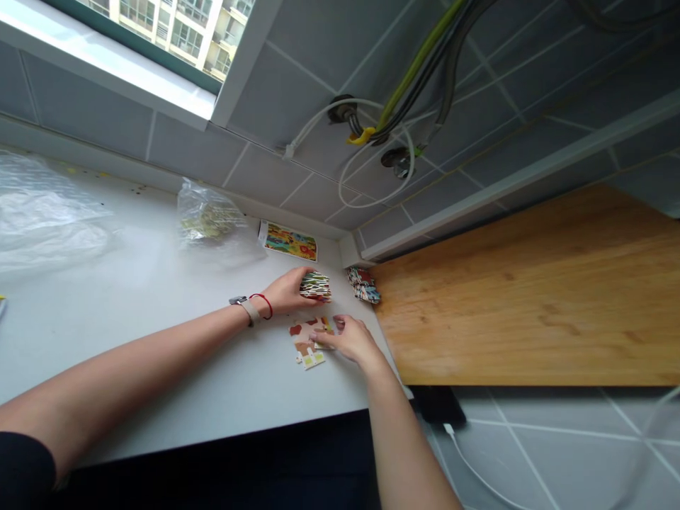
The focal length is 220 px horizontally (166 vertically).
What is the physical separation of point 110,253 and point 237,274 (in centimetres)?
20.9

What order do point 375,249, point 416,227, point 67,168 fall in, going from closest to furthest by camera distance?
point 67,168 → point 416,227 → point 375,249

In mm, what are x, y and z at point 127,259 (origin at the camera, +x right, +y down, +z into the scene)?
(-334, 10, 288)

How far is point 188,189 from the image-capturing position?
1.048 feet

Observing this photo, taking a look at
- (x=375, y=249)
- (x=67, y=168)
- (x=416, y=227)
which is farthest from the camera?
(x=375, y=249)

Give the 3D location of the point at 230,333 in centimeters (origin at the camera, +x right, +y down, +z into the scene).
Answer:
(-15.5, 14.7, 29.3)

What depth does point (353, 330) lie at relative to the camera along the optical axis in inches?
16.24

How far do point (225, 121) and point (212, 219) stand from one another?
22.6 centimetres

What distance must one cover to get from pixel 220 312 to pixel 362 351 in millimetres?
236

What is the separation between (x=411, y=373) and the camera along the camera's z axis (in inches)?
20.81

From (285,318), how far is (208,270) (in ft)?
0.631

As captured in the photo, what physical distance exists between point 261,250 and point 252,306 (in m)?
0.206

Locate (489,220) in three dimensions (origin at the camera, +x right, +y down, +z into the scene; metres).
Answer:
(0.327, -0.104, 0.571)

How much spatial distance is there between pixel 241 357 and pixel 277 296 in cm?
13.3

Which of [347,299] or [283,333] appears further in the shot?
[347,299]

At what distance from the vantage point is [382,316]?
2.010 ft

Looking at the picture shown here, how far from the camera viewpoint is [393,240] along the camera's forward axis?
61.7 cm

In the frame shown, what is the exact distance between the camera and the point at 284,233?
1.888ft

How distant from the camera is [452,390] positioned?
52.0 cm

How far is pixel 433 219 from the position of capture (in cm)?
54.7

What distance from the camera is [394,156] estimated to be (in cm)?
47.1

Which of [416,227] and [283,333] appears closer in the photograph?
[283,333]
